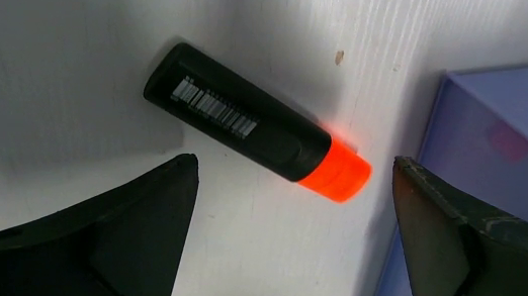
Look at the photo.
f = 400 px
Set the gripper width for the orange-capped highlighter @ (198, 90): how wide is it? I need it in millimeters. 25 mm
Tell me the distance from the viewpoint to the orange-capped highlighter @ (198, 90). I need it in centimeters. 13.4 cm
